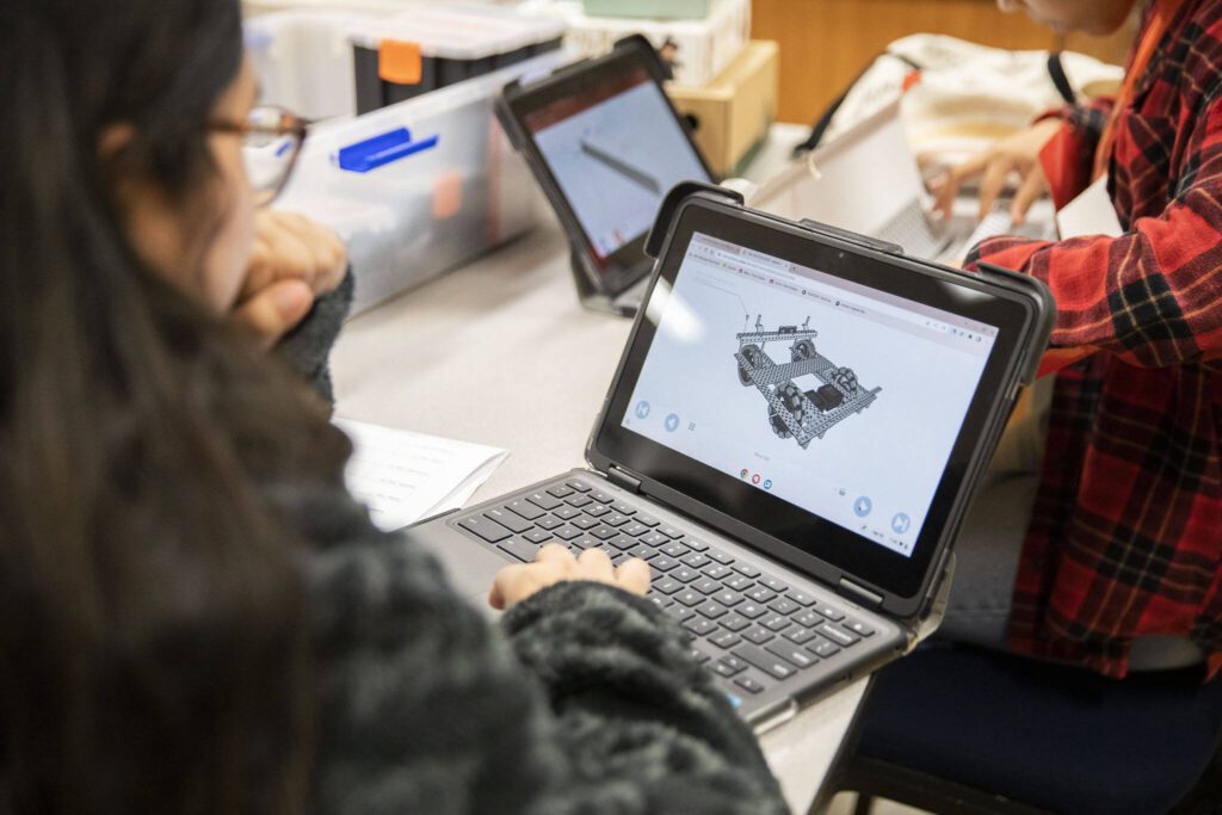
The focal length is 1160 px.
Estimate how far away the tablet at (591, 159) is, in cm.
131.8
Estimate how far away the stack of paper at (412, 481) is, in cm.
92.4
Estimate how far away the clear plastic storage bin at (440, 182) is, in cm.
129.6
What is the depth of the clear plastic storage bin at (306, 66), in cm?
160.2
